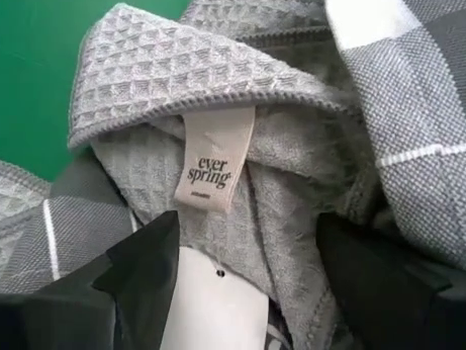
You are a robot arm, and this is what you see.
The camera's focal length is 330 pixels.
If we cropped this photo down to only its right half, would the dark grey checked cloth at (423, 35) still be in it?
Yes.

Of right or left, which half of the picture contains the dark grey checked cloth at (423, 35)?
Right.

